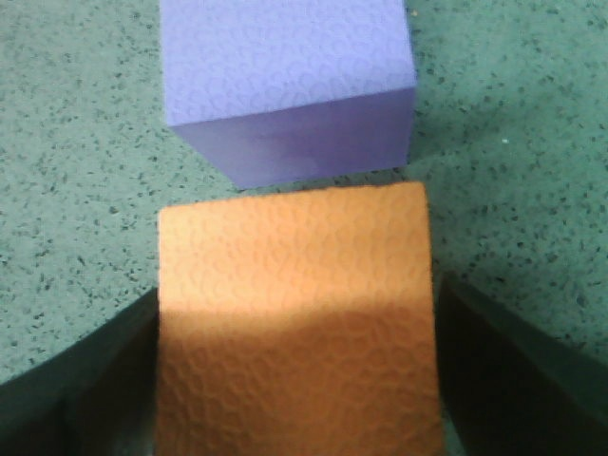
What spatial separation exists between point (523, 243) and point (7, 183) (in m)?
0.192

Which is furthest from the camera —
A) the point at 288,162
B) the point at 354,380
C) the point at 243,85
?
the point at 288,162

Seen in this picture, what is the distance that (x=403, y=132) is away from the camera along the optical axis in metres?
0.130

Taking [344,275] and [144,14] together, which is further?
[144,14]

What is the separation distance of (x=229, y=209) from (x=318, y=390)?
3.9cm

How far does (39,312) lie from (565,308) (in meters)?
0.179

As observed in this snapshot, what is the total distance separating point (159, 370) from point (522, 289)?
4.34 inches

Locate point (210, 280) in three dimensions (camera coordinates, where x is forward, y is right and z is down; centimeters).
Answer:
(9.3, -1.9, 1.5)

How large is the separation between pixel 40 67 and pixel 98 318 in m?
0.108

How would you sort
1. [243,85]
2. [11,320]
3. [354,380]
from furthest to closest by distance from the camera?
1. [11,320]
2. [243,85]
3. [354,380]

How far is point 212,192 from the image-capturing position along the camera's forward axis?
17.0 cm

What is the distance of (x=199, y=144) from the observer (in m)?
0.125

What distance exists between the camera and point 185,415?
0.089 metres

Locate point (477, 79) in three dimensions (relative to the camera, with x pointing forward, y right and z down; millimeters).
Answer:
(162, 60, -44)

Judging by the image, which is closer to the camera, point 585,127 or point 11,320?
point 585,127

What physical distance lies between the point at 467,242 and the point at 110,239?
0.415ft

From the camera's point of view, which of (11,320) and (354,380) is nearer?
(354,380)

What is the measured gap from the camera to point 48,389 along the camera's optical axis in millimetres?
69

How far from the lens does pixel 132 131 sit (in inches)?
7.15

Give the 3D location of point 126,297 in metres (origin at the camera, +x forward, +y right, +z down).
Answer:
(0.168, -0.064, 0.033)

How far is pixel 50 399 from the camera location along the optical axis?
0.216 ft

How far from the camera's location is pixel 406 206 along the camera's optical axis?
9.4 centimetres

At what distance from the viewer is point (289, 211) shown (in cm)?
9.4
